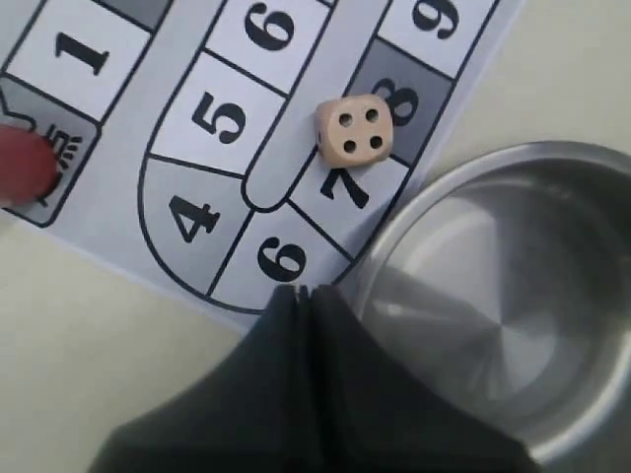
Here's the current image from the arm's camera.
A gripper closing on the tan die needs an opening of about 32 mm.
